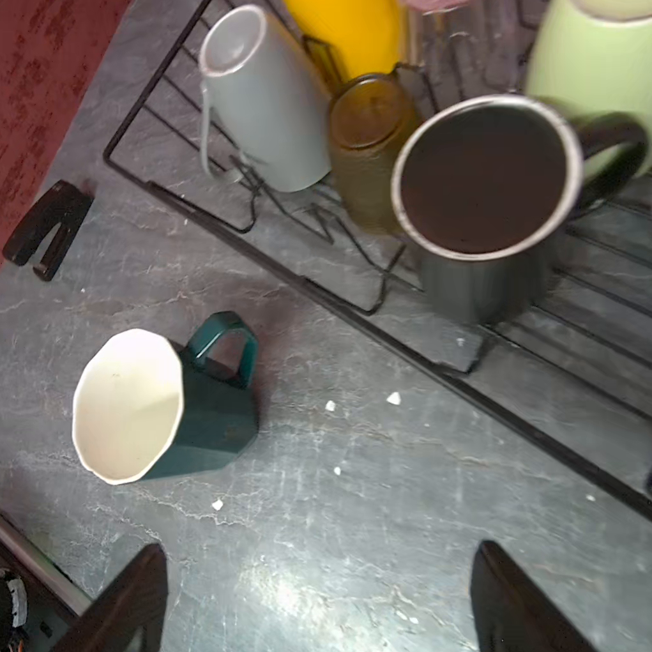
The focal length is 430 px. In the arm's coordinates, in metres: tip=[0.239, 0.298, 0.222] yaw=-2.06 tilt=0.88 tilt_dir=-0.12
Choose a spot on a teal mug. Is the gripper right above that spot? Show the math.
Teal mug: at (184, 409)
Going straight down, the gripper lands at: (445, 518)
Gap right in the picture ~ -0.117 m
Gap up in the picture ~ 0.054 m
Picture right, in the arm's axes = (cos(yaw), sin(yaw)) = (cos(-2.06), sin(-2.06)) = (-0.470, -0.883)
Picture up, in the arm's axes = (-sin(yaw), cos(yaw)) = (0.883, -0.470)
Move = gap right * picture right + gap up * picture up = -0.117 * (-0.470, -0.883) + 0.054 * (0.883, -0.470) = (0.103, 0.078) m
New position = tip + move = (0.239, 0.298) + (0.103, 0.078) = (0.342, 0.376) m
Distance to move = sqrt(0.103**2 + 0.078**2) = 0.129 m
Lined up (within 0.02 m)? 0.129 >= 0.02, so no
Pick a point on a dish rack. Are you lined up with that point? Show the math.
Dish rack: at (564, 434)
Going straight down, the gripper lands at: (445, 518)
Gap right in the picture ~ 0.075 m
Gap up in the picture ~ 0.047 m
Picture right, in the arm's axes = (cos(yaw), sin(yaw)) = (cos(-2.06), sin(-2.06)) = (-0.470, -0.883)
Picture up, in the arm's axes = (-sin(yaw), cos(yaw)) = (0.883, -0.470)
Move = gap right * picture right + gap up * picture up = 0.075 * (-0.470, -0.883) + 0.047 * (0.883, -0.470) = (0.006, -0.088) m
New position = tip + move = (0.239, 0.298) + (0.006, -0.088) = (0.245, 0.210) m
Distance to move = sqrt(0.006**2 + (-0.088)**2) = 0.088 m
Lined up (within 0.02 m)? 0.088 >= 0.02, so no
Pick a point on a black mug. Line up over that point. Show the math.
Black mug: at (484, 175)
Going straight down, the gripper lands at: (445, 518)
Gap right in the picture ~ 0.048 m
Gap up in the picture ~ 0.142 m
Picture right, in the arm's axes = (cos(yaw), sin(yaw)) = (cos(-2.06), sin(-2.06)) = (-0.470, -0.883)
Picture up, in the arm's axes = (-sin(yaw), cos(yaw)) = (0.883, -0.470)
Move = gap right * picture right + gap up * picture up = 0.048 * (-0.470, -0.883) + 0.142 * (0.883, -0.470) = (0.103, -0.109) m
New position = tip + move = (0.239, 0.298) + (0.103, -0.109) = (0.342, 0.189) m
Distance to move = sqrt(0.103**2 + (-0.109)**2) = 0.150 m
Lined up to begin with (within 0.02 m)? 0.150 >= 0.02, so no
